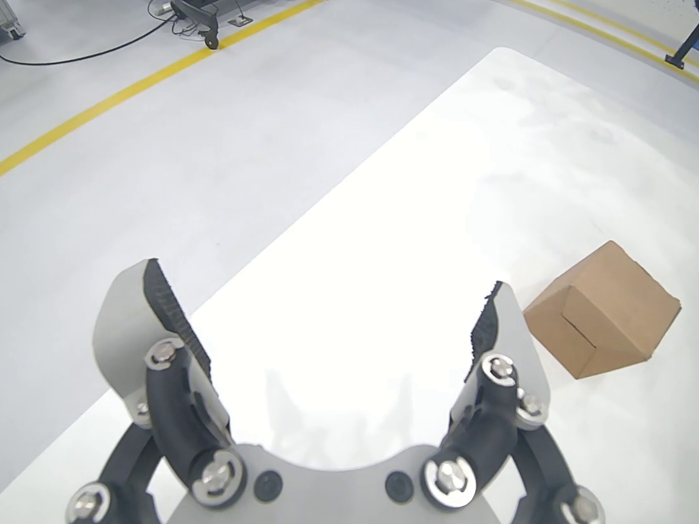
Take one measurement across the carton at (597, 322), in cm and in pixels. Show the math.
Real size ≈ 11.1 cm
Edges: (559, 361), (648, 272)
Size in pixels = √((648 − 559)² + (361 − 272)²) = 126 px
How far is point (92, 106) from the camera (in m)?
1.414
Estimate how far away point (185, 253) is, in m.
1.037
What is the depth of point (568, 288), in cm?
25.3
